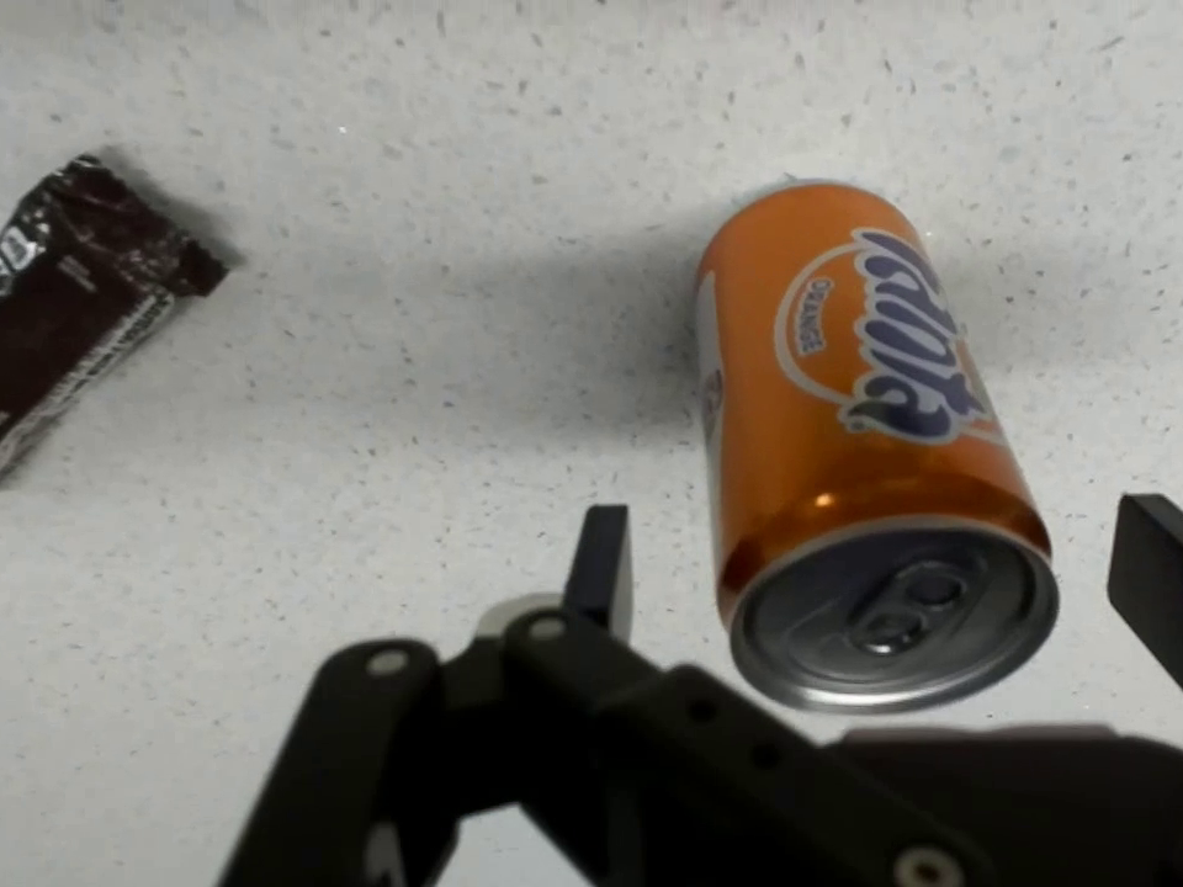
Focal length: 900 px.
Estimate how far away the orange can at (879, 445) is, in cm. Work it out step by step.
True size ≈ 5.3 cm
Endpoints: (707, 457), (1004, 437)
Size in the image = √((1004 - 707)² + (457 - 437)²) = 298 px
Depth = focal length × true size / size in the image = 900 × 5.3 / 298 = 16.0 cm
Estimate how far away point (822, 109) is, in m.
0.195
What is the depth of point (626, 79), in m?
0.189
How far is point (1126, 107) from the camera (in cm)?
19.8
